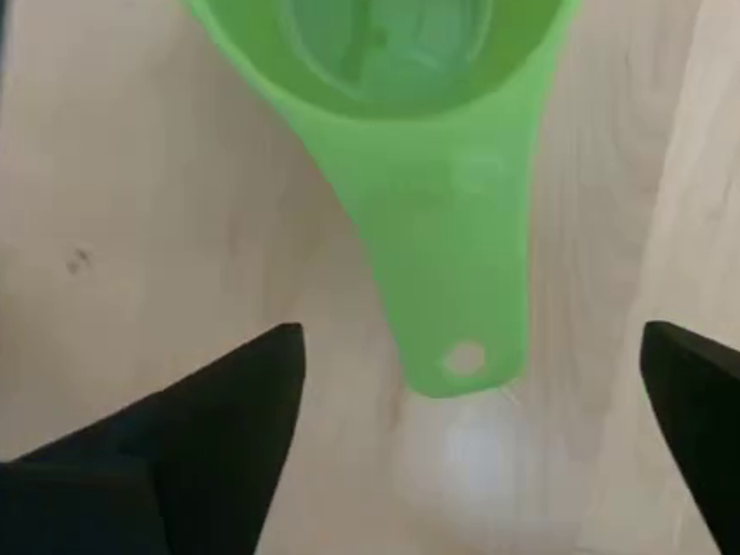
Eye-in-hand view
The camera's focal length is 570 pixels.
the green cup at (389,30) left-right relation to gripper: left
vertical error from the gripper's centerline to the green cup at (389,30), wrist view: 5.7 cm up
forward reach from fingertips to the green cup at (389,30): 6.2 cm
